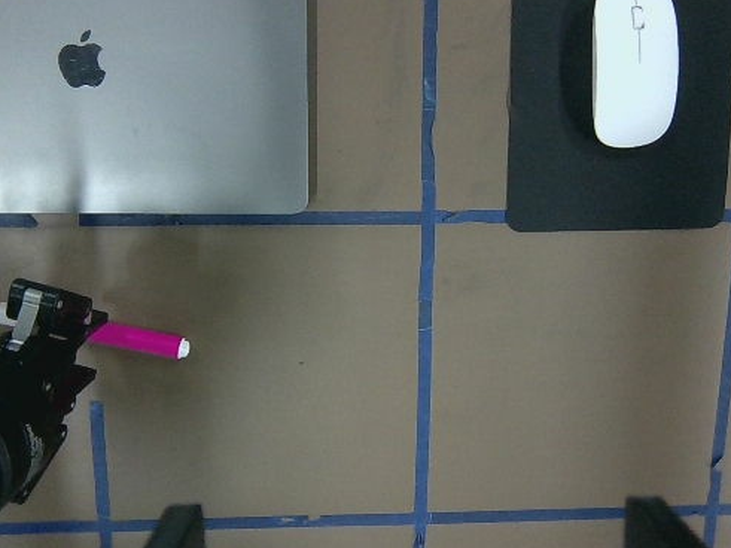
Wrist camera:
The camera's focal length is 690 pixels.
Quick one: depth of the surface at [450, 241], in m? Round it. 0.51 metres
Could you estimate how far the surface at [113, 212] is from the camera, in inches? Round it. 19 inches
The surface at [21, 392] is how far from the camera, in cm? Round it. 35 centimetres
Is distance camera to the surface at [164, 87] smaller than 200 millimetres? No
